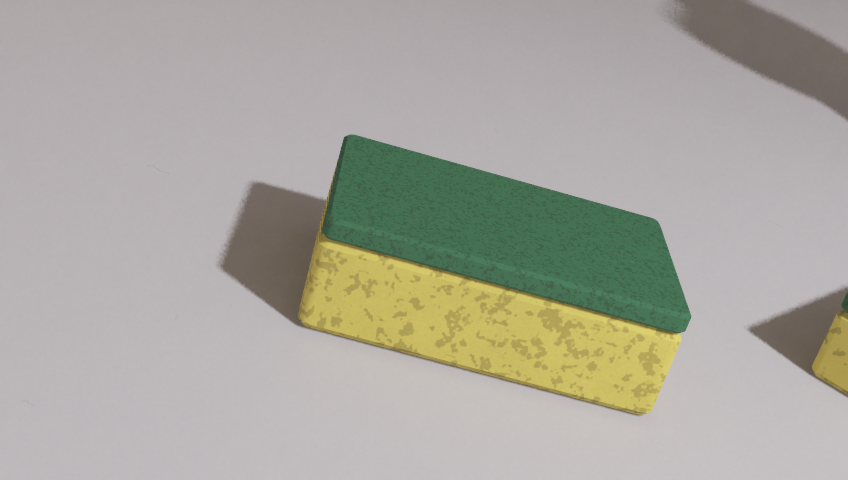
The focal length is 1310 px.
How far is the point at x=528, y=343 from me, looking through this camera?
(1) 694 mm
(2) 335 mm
(2)
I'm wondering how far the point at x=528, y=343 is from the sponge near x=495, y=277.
21 mm
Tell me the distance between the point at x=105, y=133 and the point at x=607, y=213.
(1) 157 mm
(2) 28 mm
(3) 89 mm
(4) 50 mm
(1)
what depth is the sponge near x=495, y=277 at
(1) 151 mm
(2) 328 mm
(2)
